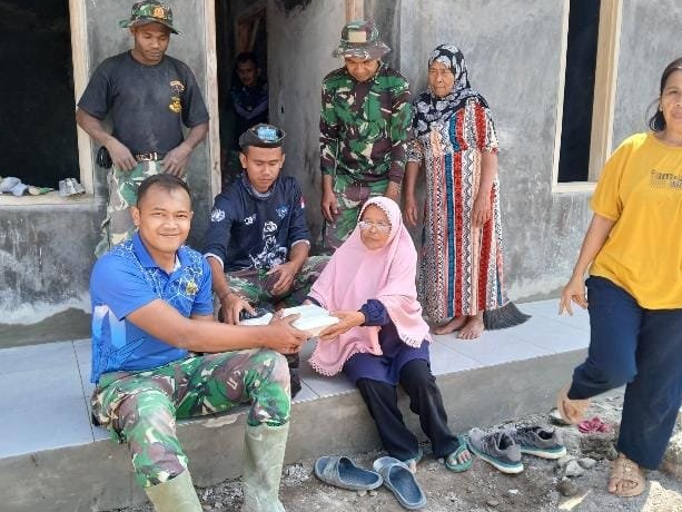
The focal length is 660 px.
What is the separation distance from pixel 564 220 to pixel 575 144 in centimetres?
78

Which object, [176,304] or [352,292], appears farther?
[352,292]

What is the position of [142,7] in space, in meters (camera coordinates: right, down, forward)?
(-1.03, -1.29, 3.42)

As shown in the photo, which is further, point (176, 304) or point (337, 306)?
point (337, 306)

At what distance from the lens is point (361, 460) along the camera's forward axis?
3.13 metres

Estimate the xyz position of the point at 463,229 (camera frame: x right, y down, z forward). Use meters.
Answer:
(0.76, -0.16, 4.06)

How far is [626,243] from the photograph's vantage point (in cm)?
268

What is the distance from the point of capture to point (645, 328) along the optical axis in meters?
2.72

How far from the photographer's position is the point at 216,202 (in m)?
3.53

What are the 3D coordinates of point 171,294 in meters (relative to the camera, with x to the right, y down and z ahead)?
(-0.64, 0.15, 2.49)

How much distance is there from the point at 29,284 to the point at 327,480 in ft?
6.94

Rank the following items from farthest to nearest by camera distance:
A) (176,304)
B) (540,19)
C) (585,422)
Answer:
(540,19), (585,422), (176,304)

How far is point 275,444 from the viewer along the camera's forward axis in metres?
2.42

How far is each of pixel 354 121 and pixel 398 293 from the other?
4.45 feet

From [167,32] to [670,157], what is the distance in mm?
2566

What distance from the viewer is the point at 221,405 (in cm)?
259

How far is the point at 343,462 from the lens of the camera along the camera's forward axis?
9.63 feet

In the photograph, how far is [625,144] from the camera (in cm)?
273

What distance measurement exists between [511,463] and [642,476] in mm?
574

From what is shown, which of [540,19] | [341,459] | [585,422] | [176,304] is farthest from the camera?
[540,19]

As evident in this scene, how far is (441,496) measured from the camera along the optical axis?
2814 millimetres

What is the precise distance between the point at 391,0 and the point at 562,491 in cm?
304

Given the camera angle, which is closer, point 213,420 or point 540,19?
point 213,420
